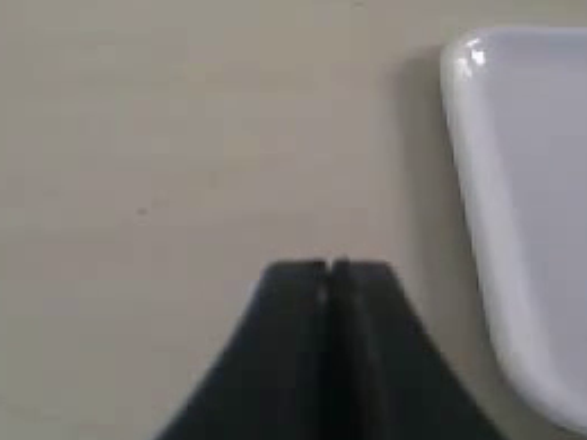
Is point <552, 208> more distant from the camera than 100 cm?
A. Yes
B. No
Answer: B
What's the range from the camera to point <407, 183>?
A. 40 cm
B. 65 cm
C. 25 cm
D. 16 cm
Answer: A
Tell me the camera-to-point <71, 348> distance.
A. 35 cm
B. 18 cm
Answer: A
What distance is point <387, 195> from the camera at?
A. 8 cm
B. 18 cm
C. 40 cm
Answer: C
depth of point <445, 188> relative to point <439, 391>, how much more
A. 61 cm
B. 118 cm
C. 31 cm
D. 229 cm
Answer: C
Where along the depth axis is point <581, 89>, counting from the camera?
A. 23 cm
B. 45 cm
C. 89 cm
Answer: B
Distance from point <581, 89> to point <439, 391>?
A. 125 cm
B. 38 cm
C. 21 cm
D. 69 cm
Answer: B
